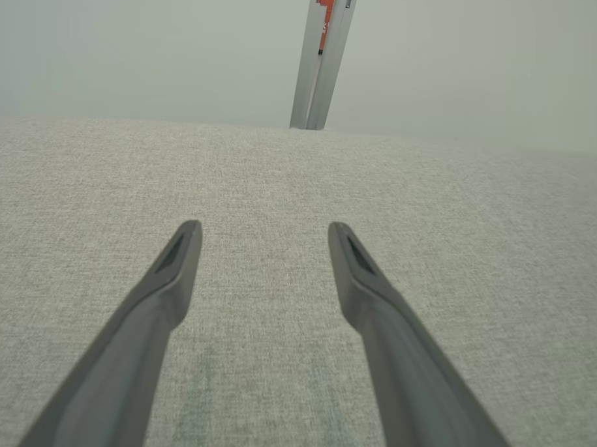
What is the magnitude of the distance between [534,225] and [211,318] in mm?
253

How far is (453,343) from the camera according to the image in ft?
0.552

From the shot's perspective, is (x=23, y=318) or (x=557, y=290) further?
(x=557, y=290)

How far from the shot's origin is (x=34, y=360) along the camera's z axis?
118 millimetres

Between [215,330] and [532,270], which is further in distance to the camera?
[532,270]

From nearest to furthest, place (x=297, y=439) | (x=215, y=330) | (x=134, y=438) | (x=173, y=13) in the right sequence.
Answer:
(x=134, y=438)
(x=297, y=439)
(x=215, y=330)
(x=173, y=13)

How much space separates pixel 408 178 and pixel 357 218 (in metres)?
0.090

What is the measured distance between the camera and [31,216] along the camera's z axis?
0.176 m

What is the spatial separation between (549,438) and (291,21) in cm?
60.6

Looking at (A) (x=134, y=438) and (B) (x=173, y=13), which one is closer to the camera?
(A) (x=134, y=438)

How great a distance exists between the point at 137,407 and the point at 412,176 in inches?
11.04

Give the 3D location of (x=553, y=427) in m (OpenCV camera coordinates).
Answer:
(0.110, 0.088, 0.147)

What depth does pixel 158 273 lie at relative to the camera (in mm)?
78

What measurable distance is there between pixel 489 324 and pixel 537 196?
0.609 ft

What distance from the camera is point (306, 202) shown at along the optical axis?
0.766ft

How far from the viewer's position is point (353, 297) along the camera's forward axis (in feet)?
0.271

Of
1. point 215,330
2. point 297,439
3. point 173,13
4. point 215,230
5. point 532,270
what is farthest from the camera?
point 173,13

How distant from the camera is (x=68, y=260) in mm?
157

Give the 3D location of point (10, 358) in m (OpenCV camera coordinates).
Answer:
(-0.121, 0.058, 0.117)

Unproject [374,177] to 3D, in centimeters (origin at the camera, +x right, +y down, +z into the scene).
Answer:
(6.4, -4.0, 28.2)

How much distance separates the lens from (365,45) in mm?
595

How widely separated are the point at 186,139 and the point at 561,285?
0.304 meters

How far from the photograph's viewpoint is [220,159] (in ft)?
0.865
